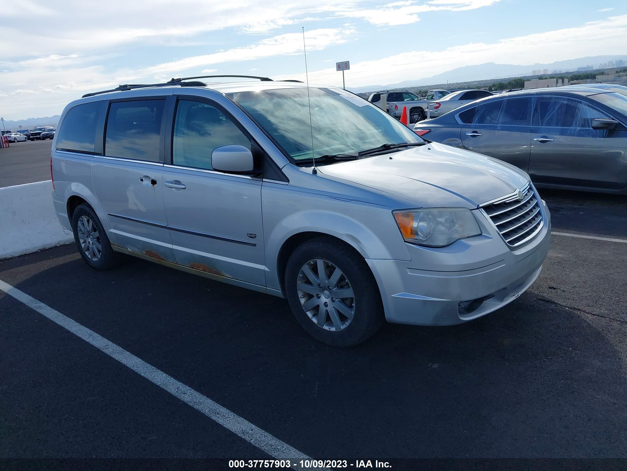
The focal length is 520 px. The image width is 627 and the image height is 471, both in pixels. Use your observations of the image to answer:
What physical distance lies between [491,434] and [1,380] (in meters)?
3.27

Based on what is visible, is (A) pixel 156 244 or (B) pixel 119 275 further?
(B) pixel 119 275

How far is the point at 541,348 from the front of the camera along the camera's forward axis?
3.55 meters

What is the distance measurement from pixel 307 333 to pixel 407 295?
1073 mm

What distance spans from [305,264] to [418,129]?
6.05 m

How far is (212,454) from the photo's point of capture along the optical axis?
274 cm

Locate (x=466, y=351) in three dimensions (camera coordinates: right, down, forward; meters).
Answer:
(1.06, 0.80, 3.59)

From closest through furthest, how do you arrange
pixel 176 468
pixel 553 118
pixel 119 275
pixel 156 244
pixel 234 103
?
pixel 176 468 < pixel 234 103 < pixel 156 244 < pixel 119 275 < pixel 553 118

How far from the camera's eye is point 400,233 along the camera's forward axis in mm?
3232

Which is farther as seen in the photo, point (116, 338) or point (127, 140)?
point (127, 140)

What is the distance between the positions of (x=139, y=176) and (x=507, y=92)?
654cm

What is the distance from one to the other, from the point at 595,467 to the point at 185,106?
12.7 ft

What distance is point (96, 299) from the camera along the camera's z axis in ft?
16.7

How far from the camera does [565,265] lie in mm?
5059

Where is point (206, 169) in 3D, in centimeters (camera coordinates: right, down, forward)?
(-88, -54, 426)

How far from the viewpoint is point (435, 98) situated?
33562mm

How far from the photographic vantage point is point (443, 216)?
3262 millimetres

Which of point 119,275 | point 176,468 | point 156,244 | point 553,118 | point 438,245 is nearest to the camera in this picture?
point 176,468

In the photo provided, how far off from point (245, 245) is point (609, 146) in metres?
5.50

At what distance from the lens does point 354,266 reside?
11.2ft

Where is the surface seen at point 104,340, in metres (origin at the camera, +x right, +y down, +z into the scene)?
(-1.68, 0.84, 4.18)

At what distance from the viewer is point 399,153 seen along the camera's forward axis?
14.0 ft

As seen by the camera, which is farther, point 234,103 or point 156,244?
point 156,244
